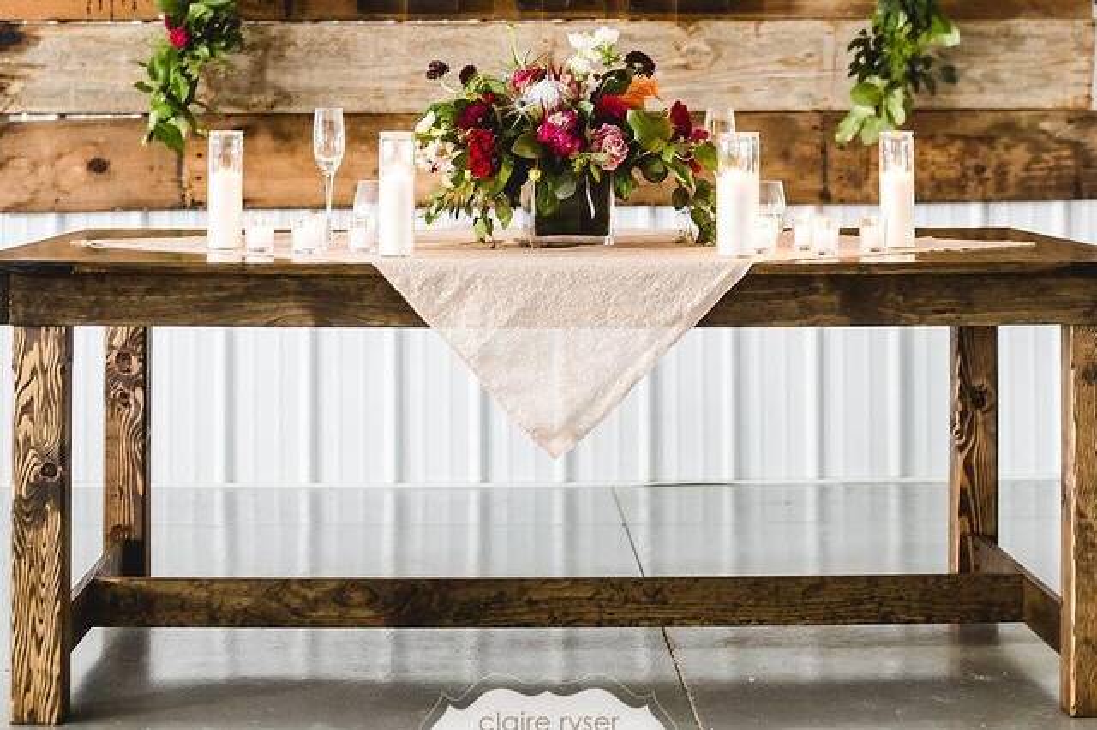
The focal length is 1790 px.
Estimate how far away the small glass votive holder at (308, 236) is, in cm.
304.6
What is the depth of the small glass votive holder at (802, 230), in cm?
318.0
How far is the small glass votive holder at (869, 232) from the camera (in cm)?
321.1
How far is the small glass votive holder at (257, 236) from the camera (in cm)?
305.7
